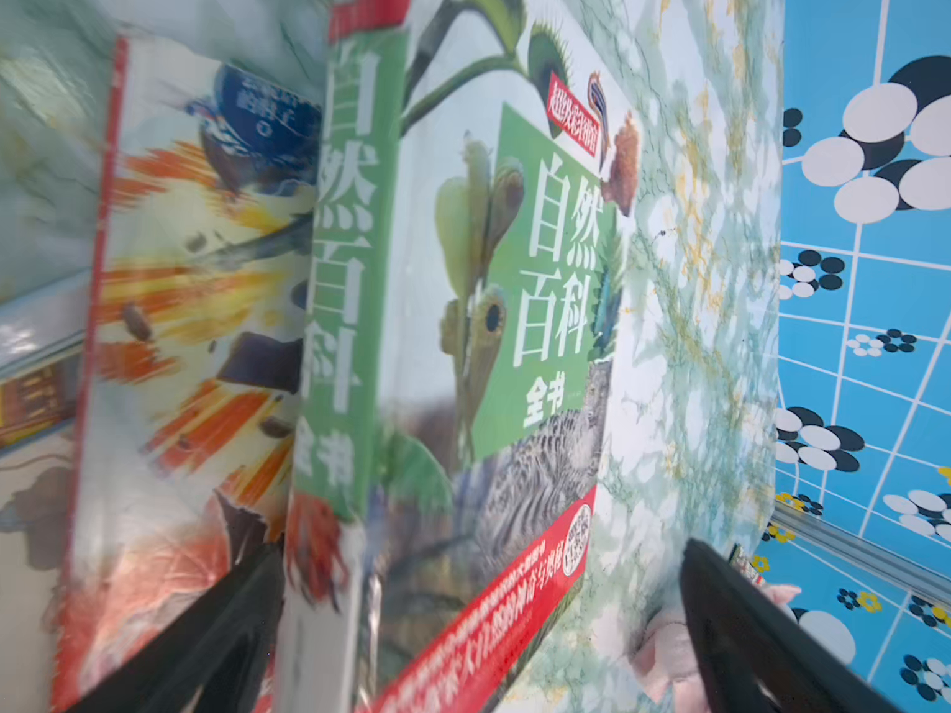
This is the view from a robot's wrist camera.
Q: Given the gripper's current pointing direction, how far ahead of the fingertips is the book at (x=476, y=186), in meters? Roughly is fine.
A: ~0.05 meters.
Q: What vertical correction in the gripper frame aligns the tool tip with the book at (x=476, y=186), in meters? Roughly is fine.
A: 0.07 meters up.
